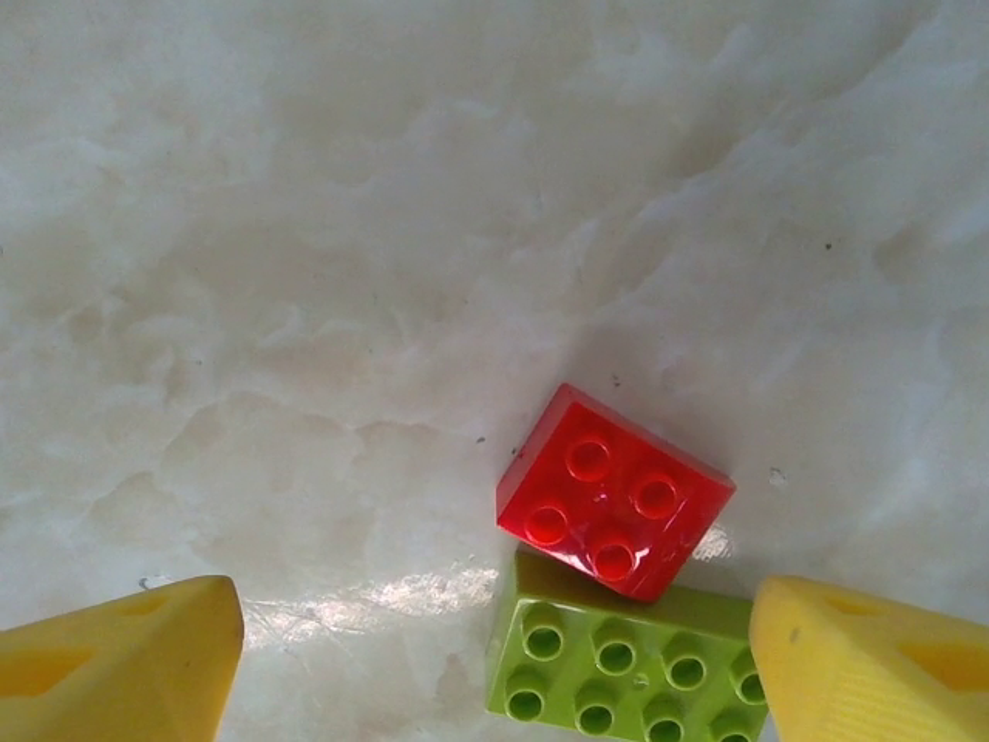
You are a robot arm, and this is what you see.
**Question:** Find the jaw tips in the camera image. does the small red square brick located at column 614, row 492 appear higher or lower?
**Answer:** Higher

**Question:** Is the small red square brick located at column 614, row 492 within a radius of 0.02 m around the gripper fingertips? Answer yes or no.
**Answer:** No

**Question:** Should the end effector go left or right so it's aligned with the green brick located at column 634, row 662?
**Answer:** Right

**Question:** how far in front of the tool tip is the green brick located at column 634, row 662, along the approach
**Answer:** 2.1 cm

